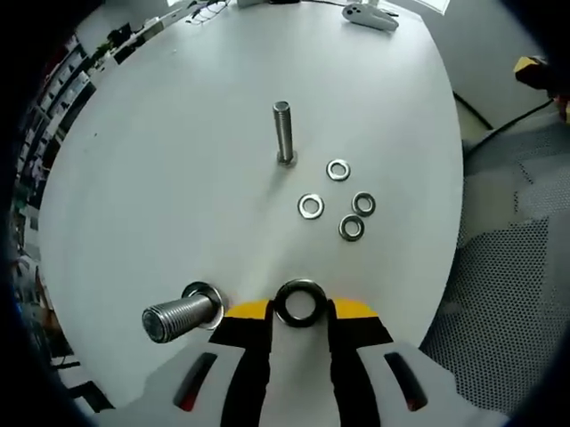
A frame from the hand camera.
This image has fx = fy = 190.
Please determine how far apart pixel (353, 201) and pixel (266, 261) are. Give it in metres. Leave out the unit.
0.079
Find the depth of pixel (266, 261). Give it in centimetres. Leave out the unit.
13.2
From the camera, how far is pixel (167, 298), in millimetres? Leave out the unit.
123
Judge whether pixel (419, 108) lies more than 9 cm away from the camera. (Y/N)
Y.
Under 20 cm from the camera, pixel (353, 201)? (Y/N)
Y.
